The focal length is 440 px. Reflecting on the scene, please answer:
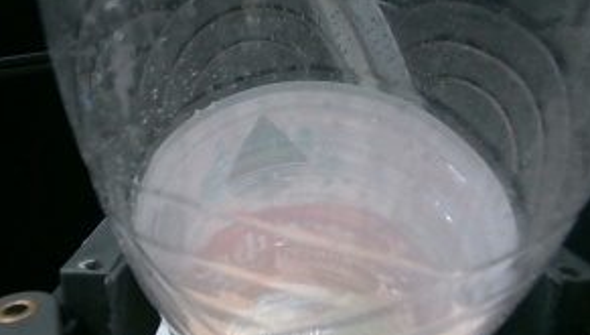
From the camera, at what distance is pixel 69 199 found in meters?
1.020

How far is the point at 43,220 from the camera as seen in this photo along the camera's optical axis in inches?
39.35

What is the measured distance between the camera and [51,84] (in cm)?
94.8

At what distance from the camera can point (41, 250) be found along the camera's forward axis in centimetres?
100.9

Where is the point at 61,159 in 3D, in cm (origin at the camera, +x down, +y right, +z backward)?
(-1.9, -54.5, -99.4)

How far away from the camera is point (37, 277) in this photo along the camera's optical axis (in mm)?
1016

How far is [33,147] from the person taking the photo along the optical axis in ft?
3.138

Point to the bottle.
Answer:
[323,208]

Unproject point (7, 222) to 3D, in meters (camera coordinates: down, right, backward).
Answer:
(0.125, -0.661, -0.959)

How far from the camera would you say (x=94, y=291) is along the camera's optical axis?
71 mm

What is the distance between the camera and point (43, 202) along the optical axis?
0.992 metres
